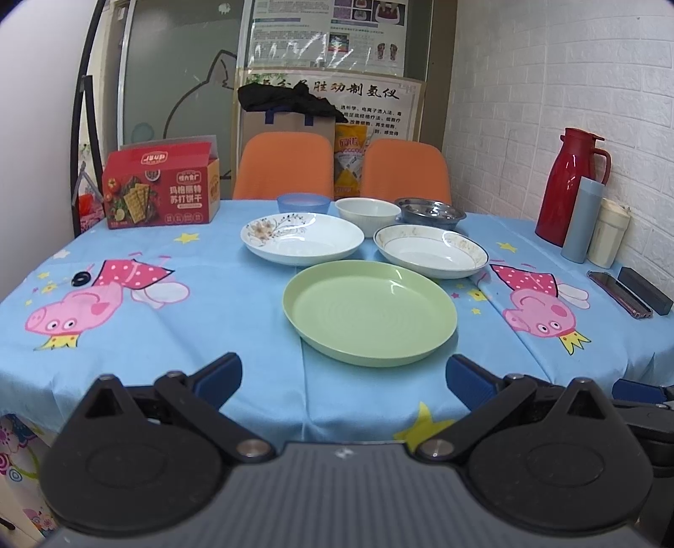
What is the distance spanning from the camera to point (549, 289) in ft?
1.385

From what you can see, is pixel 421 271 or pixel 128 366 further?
pixel 421 271

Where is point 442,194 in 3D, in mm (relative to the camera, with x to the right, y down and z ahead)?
(373, -336, 1163)

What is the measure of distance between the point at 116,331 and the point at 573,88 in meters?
1.105

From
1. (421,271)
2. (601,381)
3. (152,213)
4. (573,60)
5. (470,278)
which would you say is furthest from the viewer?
(573,60)

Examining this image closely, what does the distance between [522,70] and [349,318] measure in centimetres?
109.1

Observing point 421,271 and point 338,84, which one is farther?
point 338,84

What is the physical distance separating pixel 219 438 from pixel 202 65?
1.761 meters

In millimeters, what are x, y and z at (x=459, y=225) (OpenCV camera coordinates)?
(245, -121, 655)

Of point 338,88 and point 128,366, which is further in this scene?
point 338,88

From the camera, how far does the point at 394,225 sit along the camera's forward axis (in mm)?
506

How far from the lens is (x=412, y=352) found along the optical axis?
0.274 meters

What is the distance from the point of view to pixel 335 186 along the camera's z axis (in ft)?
4.650

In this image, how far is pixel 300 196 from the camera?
0.595 meters

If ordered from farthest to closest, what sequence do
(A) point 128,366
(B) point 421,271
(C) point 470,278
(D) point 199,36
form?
1. (D) point 199,36
2. (C) point 470,278
3. (B) point 421,271
4. (A) point 128,366

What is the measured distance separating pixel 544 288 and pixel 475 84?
1.150 m

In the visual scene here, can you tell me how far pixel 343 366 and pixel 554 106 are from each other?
96.4 cm

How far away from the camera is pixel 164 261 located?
388 mm

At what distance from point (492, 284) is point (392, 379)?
0.805ft

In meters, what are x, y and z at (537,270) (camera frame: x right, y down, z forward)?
(0.335, -0.018, 0.482)

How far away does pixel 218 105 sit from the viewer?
1.325 meters

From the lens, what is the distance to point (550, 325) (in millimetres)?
334

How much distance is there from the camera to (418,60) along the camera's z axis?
4.205 feet
